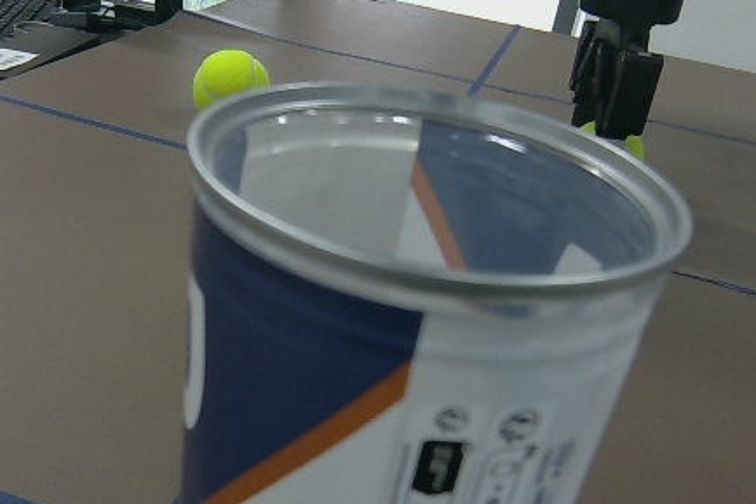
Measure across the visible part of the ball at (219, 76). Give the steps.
True size ≈ 6.5 cm
Opposite edges: (192, 86), (261, 61)
Apparent size = sqrt((261 - 192)^2 + (86 - 61)^2) = 73 px
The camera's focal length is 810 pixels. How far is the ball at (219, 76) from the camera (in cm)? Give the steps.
Depth = focal length * true size / apparent size = 810 * 6.5 / 73 = 72.1 cm
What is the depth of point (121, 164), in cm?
63.6
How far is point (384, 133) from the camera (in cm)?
15.7
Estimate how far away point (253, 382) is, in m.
0.118
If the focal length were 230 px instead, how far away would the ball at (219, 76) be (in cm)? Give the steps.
Depth = focal length * true size / apparent size = 230 * 6.5 / 73 = 20.5 cm
